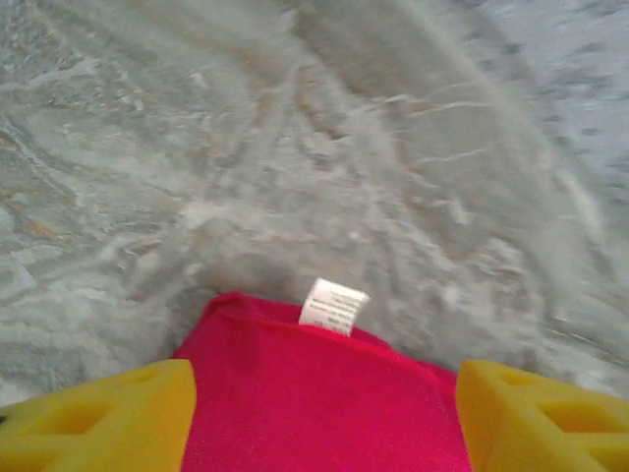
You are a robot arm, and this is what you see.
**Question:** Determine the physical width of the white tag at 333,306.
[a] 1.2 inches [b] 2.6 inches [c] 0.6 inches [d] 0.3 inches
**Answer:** [a] 1.2 inches

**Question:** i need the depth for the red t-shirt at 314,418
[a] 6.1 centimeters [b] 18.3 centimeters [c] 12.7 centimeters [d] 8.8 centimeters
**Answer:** [b] 18.3 centimeters

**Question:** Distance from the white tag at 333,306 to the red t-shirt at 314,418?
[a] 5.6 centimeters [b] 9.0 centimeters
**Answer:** [a] 5.6 centimeters

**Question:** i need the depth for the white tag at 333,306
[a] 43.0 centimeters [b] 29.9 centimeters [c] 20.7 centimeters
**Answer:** [c] 20.7 centimeters

